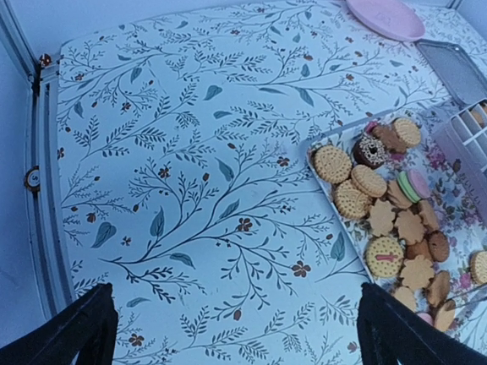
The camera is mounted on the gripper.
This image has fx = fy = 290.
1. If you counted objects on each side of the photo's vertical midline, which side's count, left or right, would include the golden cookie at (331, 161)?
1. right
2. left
1
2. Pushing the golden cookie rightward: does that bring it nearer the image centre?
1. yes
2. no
2
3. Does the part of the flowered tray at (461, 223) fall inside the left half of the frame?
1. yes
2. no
2
